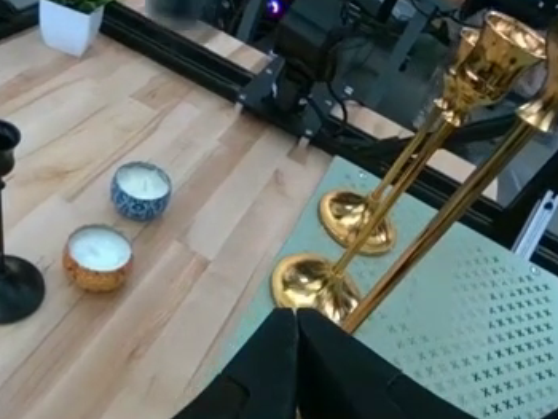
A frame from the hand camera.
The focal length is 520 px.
1. I want to know how far the candle near (96,250) is from the camera. I need it in cm. No need to be exact. Answer in a sentence.
The candle near (96,250) appears at a camera distance of 49 centimetres.
2. Give the 3D distance separating the small blue tealight cup near (142,185) and the candle near (96,250). I need it in cm. No need to be exact. Answer in a sentence.
The estimated distance from the candle near (96,250) to the small blue tealight cup near (142,185) is 11 centimetres.
3. How wide does the small blue tealight cup near (142,185) measure (cm)? No need to be exact. Answer in a sentence.
The real-world width of the small blue tealight cup near (142,185) is close to 6 centimetres.
4. Grasp planning: width of the candle near (96,250) (cm)? No need to be exact. Answer in a sentence.
The breadth of the candle near (96,250) is about 6 centimetres.
5. For this image, determine the depth of the small blue tealight cup near (142,185). I need it in cm. No need to be exact. Answer in a sentence.
Along the camera's viewing axis, the small blue tealight cup near (142,185) is 56 centimetres out.
